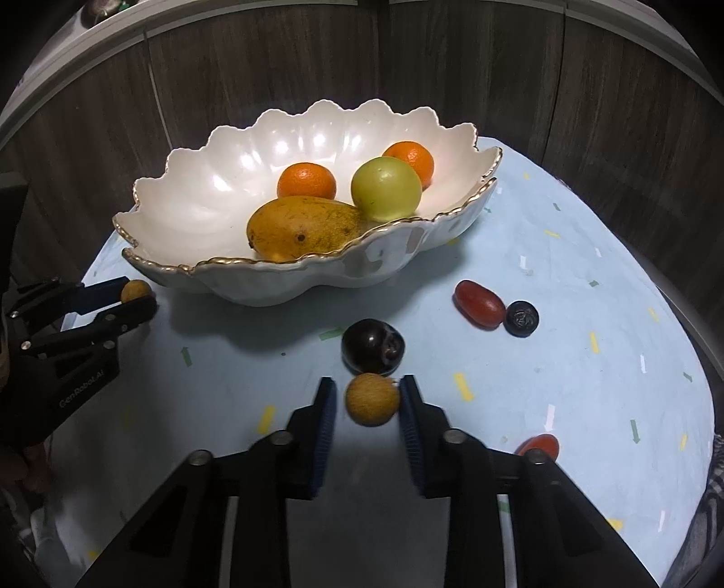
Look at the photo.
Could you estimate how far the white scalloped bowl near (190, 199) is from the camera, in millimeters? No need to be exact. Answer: 203 millimeters
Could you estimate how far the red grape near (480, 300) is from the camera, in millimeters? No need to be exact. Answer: 142 millimeters
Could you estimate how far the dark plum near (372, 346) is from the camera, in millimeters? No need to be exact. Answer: 117 millimeters
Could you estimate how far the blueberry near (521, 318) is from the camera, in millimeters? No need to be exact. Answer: 137 millimeters
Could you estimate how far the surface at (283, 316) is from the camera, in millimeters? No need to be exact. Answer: 155 millimeters
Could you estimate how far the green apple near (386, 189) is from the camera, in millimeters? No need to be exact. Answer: 162 millimeters
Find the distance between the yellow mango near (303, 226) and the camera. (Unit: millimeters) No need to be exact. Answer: 147 millimeters
